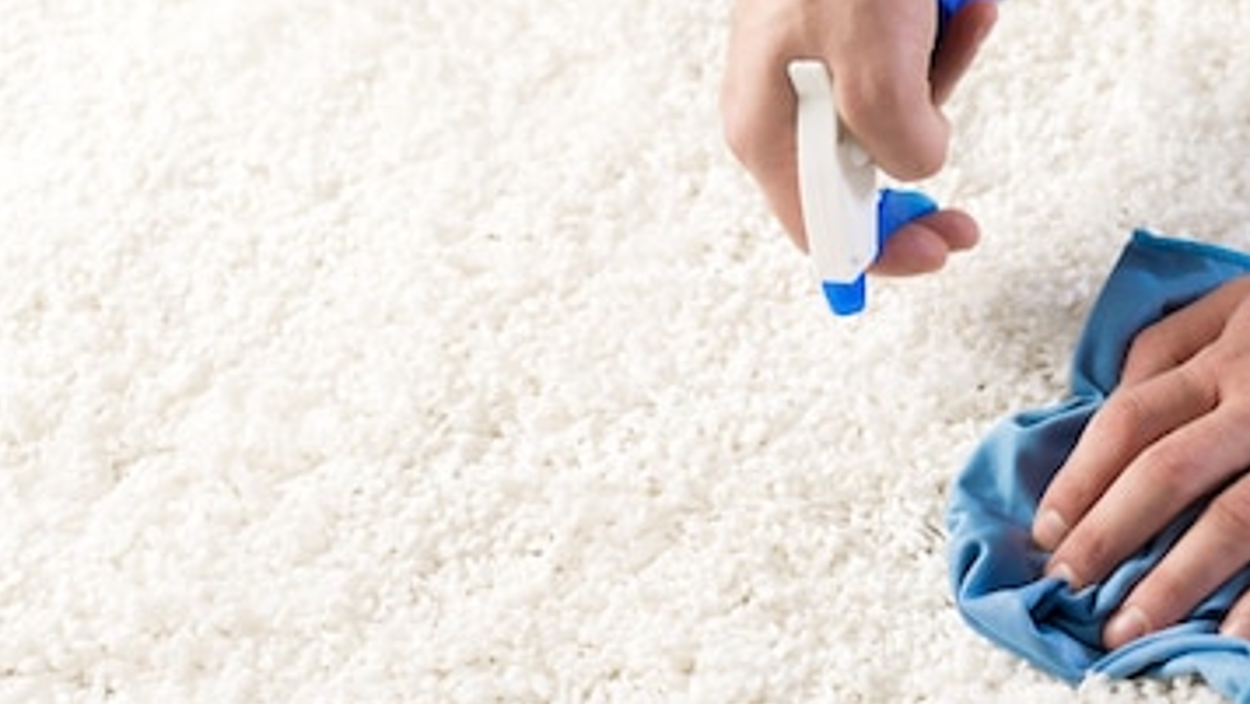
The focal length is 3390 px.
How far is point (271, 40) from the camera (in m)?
1.43
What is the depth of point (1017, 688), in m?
1.18
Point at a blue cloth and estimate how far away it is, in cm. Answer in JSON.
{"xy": [1076, 618], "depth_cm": 119.9}
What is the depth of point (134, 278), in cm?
134.3
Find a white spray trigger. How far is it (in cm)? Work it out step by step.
Pixel: (835, 190)
Opposite edges: (807, 61), (856, 309)
Span in the image = √((856 - 807)² + (309 - 61)²) = 253 px
Actual span ≈ 8.8 cm
Depth = focal length × actual span / span in the image = 3390 × 8.8 / 253 = 117.9 cm
